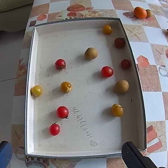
I'd like the distance from the camera to the red tomato at x=54, y=129. (in inches) Reply in plain English. The camera sees the red tomato at x=54, y=129 at a depth of 8.6 inches.
what depth is the white shallow tray at x=31, y=77 at
(in inches) Reply in plain English. Seen from the camera, the white shallow tray at x=31, y=77 lies at a depth of 10.0 inches.
Which of point x=151, y=147 or point x=27, y=63 is the shorter distance from the camera? Reply in plain English. Between point x=27, y=63 and point x=151, y=147, the nearer to the camera turns out to be point x=151, y=147.
